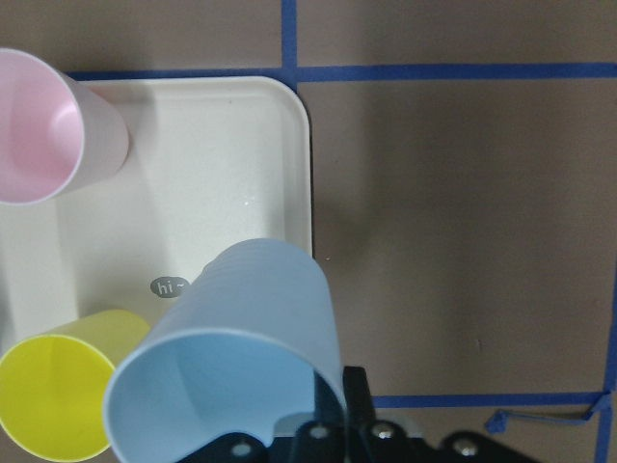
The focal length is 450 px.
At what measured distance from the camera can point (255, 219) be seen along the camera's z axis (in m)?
0.315

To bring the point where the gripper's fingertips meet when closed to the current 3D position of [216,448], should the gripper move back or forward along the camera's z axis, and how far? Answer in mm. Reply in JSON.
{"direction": "back", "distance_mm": 56}

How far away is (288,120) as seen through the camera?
0.300m

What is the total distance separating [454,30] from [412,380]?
0.249m

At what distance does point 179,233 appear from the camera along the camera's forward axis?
1.040ft

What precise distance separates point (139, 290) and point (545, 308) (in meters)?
0.296

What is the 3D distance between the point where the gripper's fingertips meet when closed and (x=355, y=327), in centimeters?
17.1

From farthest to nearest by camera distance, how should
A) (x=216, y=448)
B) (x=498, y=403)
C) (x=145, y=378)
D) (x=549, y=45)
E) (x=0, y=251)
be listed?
(x=498, y=403) → (x=0, y=251) → (x=549, y=45) → (x=145, y=378) → (x=216, y=448)

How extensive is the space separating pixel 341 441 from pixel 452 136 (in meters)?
0.246

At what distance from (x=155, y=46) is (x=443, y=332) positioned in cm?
28.4

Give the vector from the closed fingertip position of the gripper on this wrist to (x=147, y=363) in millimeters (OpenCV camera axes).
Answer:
(-73, -9, 7)

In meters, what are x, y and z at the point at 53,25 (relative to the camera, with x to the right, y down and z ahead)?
(-0.171, -0.138, 0.296)

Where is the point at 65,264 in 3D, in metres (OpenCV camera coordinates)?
(-0.176, 0.023, 0.320)

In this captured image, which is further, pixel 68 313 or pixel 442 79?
pixel 68 313

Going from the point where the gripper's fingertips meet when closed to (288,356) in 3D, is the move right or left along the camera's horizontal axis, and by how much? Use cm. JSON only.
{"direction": "left", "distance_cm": 2.2}

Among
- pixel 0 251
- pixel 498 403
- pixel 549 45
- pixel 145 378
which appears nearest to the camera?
pixel 145 378

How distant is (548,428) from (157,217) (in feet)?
1.093

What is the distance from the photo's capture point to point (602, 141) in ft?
1.009

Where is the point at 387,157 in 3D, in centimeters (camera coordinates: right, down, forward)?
(5.3, -5.2, 31.0)

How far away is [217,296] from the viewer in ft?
0.509

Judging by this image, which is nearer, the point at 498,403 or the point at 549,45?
the point at 549,45

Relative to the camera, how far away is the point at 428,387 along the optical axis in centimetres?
33.8

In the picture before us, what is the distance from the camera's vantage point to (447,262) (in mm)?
322

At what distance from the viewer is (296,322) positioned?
0.149 metres

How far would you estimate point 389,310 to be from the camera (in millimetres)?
328

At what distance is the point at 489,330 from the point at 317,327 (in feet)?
0.722

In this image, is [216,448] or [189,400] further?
[189,400]
